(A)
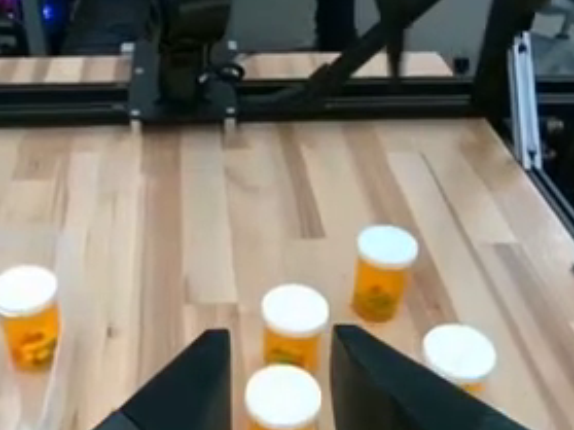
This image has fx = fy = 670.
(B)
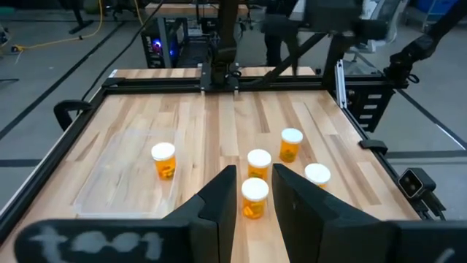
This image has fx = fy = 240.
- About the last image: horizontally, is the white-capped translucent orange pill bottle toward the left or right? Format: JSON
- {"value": "left"}
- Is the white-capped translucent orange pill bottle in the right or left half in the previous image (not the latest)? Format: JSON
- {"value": "left"}
